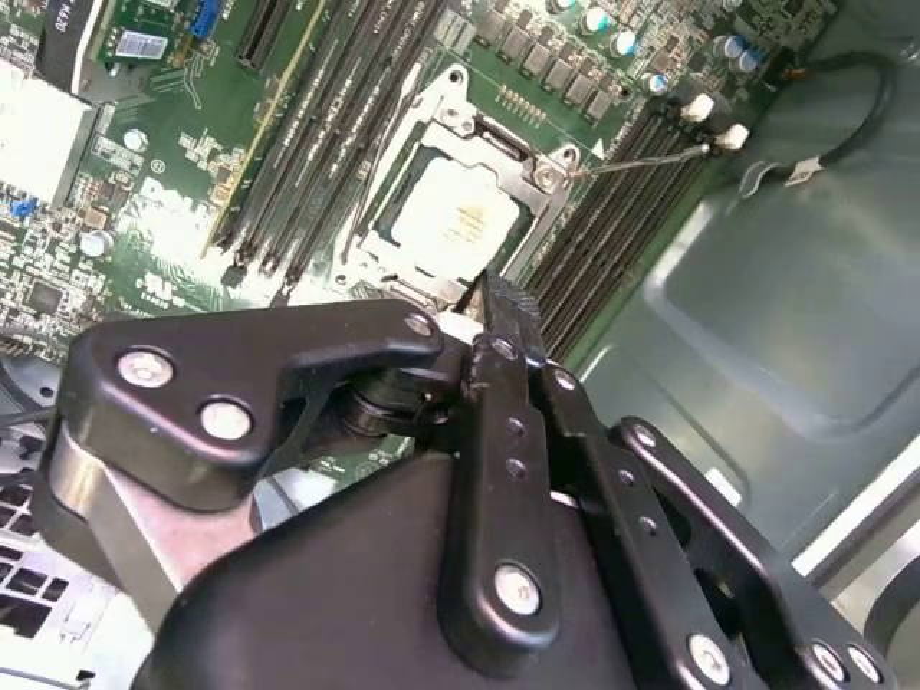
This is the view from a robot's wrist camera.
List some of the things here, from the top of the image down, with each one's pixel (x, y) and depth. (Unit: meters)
- black RAM slot: [377, 35]; 0.211 m
- cylindrical capacitor: [624, 45]; 0.217 m
- cylindrical capacitor: [726, 46]; 0.223 m
- cylindrical capacitor: [748, 62]; 0.226 m
- black cable: [884, 68]; 0.193 m
- cylindrical capacitor: [653, 84]; 0.225 m
- green motherboard: [223, 154]; 0.223 m
- small green circuit board: [161, 166]; 0.222 m
- black RAM slot: [321, 210]; 0.234 m
- black RAM slot: [245, 222]; 0.231 m
- cylindrical capacitor: [97, 243]; 0.227 m

